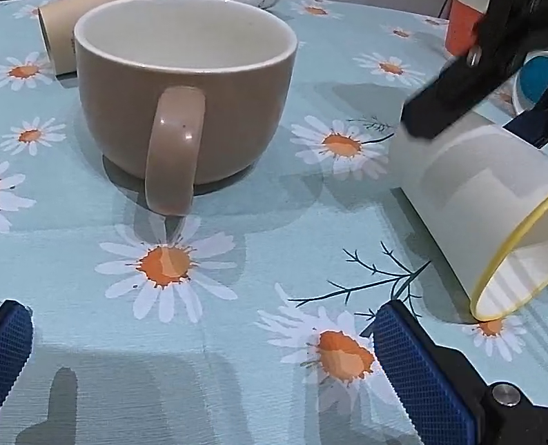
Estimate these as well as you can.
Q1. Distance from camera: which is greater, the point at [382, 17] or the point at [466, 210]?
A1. The point at [382, 17] is farther.

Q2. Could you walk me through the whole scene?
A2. A wide mug stands upright with its handle facing the camera, and a pale cup lies on its side to the right. They sit on a flowery cloth, with a few other objects partly visible at the back. Dark gripper parts with blue textured pads poke in from the edges.

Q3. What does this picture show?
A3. It shows a close-up from a gripper's camera of a mug and a tipped-over cup on a flower-patterned tablecloth.

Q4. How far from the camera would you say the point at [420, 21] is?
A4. Roughly 20.6 in.

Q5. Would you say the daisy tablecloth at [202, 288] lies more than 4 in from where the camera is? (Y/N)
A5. Y

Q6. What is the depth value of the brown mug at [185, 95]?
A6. Depth: 5.3 in.

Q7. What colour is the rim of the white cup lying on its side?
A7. The rim is yellow.

